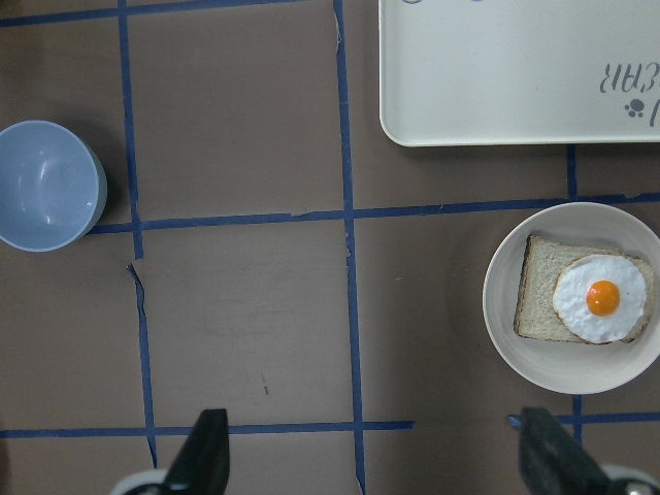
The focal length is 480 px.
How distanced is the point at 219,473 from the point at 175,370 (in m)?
0.447

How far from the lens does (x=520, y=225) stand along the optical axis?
1.605 feet

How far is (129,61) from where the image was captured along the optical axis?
20.97 inches

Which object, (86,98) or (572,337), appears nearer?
(572,337)

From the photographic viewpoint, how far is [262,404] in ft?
1.786

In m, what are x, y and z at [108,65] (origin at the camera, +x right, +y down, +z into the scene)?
(-0.253, -0.204, 0.534)

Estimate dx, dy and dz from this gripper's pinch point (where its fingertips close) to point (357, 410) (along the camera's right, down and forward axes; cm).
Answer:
(1.4, 12.7, 37.7)

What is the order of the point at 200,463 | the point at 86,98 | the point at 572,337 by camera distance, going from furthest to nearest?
the point at 86,98, the point at 572,337, the point at 200,463

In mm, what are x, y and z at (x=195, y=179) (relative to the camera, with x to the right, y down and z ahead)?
(-156, -75, 535)

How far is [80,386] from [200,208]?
0.829 feet

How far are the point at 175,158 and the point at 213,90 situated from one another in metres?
0.087

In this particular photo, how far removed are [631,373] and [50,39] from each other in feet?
2.394

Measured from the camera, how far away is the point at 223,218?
1.758ft

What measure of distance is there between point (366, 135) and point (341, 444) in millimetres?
348

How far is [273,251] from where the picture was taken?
534 millimetres

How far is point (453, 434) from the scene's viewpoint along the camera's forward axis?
0.533m

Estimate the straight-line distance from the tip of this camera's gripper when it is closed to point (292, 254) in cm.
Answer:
38.1

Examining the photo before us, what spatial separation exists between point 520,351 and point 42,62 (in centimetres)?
62.2

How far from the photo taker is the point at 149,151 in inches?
21.13

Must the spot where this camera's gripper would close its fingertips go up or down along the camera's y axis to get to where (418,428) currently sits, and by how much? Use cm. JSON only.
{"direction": "down", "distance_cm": 14.5}

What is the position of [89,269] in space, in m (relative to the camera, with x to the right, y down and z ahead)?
(-0.282, 0.026, 0.548)

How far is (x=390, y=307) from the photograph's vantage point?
53.0 cm

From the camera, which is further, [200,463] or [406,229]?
[406,229]

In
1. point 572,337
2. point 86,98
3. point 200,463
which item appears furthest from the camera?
point 86,98

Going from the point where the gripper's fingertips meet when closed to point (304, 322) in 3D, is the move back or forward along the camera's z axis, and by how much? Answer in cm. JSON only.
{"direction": "forward", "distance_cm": 37.6}

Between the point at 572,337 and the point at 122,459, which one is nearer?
the point at 572,337

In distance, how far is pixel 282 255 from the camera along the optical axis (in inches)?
21.02
